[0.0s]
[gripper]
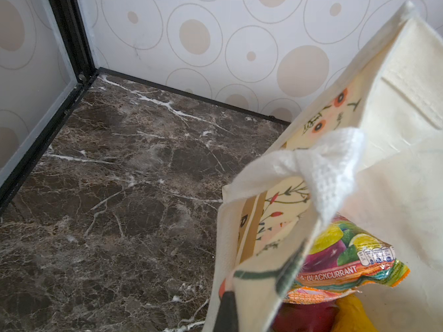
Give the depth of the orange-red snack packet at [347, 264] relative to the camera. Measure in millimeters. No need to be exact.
Approximately 183 mm.
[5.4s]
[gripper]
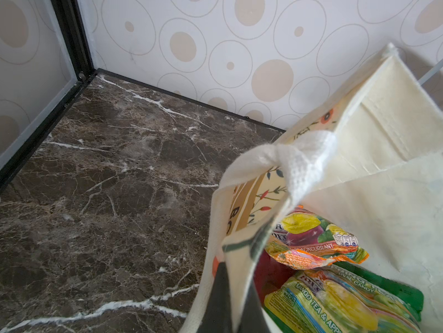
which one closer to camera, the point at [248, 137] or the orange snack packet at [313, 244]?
Closer: the orange snack packet at [313, 244]
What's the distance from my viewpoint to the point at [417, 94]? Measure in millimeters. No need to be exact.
About 107 mm.
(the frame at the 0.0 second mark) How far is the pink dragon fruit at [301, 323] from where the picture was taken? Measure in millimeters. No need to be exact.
Looks like 219 mm.
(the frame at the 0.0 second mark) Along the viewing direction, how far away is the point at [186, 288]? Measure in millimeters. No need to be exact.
286 mm.
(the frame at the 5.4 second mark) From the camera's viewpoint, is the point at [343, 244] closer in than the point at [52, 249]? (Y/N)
Y
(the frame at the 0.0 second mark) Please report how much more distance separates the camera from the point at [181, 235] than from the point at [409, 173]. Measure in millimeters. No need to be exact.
The gap is 125 mm.
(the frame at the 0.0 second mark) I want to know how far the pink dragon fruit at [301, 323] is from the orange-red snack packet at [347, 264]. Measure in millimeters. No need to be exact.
Estimated: 85 mm.
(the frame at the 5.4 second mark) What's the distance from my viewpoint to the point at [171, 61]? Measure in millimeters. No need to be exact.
Around 447 mm.
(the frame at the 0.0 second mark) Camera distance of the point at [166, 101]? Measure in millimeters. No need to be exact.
Its depth is about 462 mm.
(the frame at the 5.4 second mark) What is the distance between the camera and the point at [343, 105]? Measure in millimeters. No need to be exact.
Estimated at 96 mm.
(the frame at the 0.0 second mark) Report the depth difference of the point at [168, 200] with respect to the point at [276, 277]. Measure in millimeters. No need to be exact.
Depth difference is 283 mm.
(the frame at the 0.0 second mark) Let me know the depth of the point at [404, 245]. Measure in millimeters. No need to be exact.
Approximately 222 mm.
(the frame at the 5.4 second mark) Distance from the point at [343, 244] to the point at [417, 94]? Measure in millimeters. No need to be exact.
Somewhere around 160 mm.
